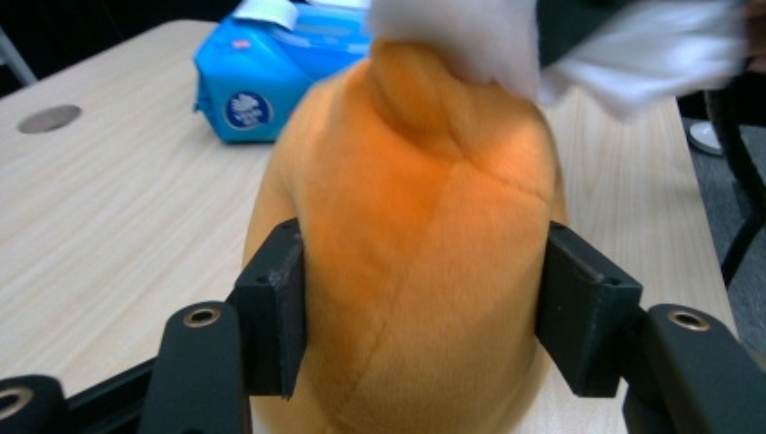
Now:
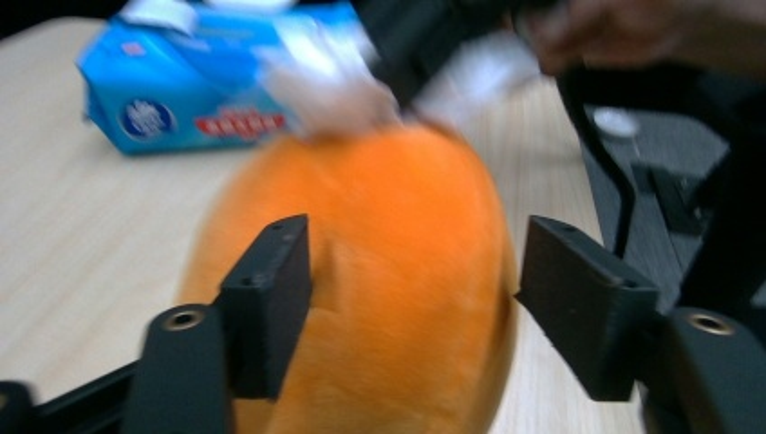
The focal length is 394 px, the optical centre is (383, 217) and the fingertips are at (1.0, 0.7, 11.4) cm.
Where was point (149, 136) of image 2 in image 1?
[248, 127]
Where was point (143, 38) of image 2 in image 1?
[250, 34]
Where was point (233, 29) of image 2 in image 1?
[332, 27]
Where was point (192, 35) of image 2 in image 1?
[293, 30]
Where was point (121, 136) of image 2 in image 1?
[225, 127]
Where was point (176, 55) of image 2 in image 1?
[278, 50]
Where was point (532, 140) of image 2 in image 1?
[634, 155]
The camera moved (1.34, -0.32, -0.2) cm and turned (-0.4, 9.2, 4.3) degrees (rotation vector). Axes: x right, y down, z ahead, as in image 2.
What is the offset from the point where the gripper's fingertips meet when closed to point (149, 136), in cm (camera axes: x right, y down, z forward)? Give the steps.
Match in image 1: (248, 127)
Lens distortion: small, but the point shifts too little to triangulate reliably
Estimated depth ≈ 27.3 cm
Right of the camera ≈ -16.4 cm
Down from the camera ≈ -5.7 cm
Offset = (right, down, depth) - fingertips = (-16.4, -5.7, 27.3) - (1.0, 0.7, 11.4) = (-17.4, -6.4, 15.9) cm
Would the fingertips close on that exact spot? no
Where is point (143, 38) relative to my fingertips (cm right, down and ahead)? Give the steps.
Match in image 1: (250, 34)
Lens distortion: small, but the point shifts too little to triangulate reliably
Estimated depth ≈ 26.2 cm
Right of the camera ≈ -16.1 cm
Down from the camera ≈ -12.0 cm
Offset = (right, down, depth) - fingertips = (-16.1, -12.0, 26.2) - (1.0, 0.7, 11.4) = (-17.1, -12.7, 14.8) cm
Would the fingertips close on that exact spot? no
